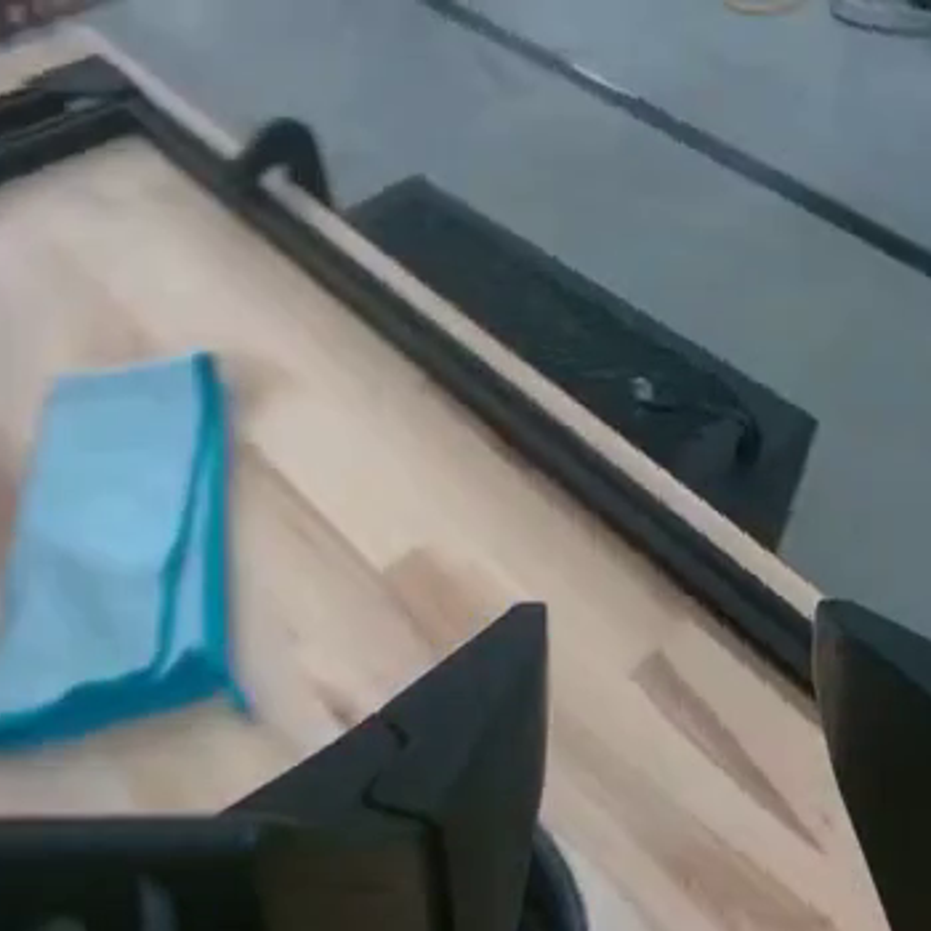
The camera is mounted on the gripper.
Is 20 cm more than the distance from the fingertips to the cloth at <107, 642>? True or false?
False
